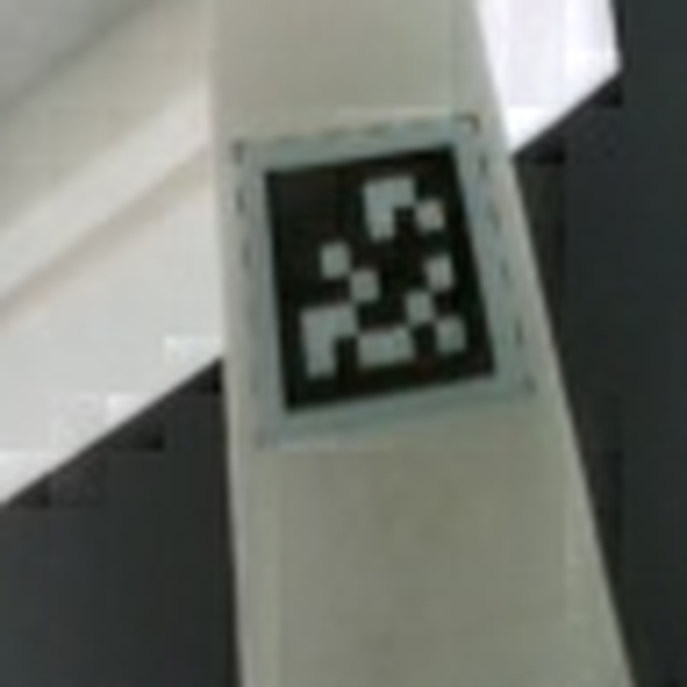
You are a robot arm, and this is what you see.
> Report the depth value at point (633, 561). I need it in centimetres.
approx. 29 centimetres
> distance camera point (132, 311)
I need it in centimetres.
approx. 21 centimetres
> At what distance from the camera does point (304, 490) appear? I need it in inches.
approx. 4 inches
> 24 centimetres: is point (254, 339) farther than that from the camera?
no
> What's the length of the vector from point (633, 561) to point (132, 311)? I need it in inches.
approx. 6 inches
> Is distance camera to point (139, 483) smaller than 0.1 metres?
no
